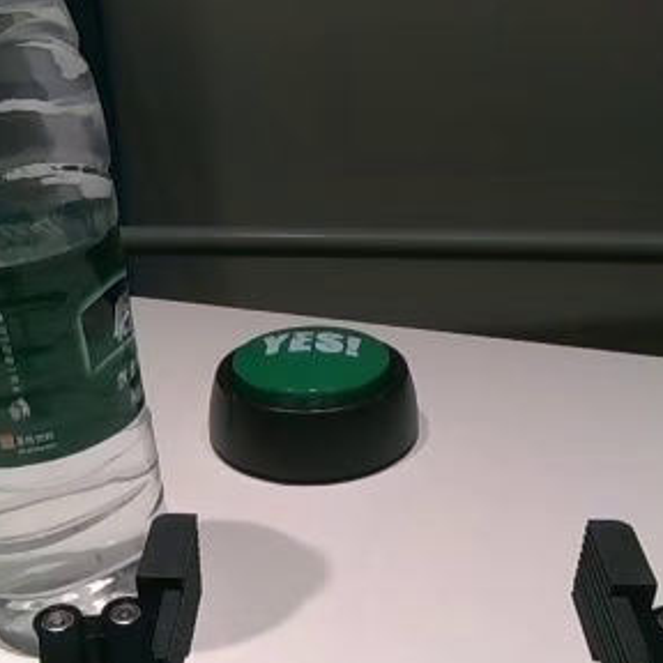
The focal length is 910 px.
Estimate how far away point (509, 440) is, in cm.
37.4
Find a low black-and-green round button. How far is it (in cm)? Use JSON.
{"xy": [311, 399], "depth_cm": 34.3}
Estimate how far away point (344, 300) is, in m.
0.99
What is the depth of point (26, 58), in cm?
19.9
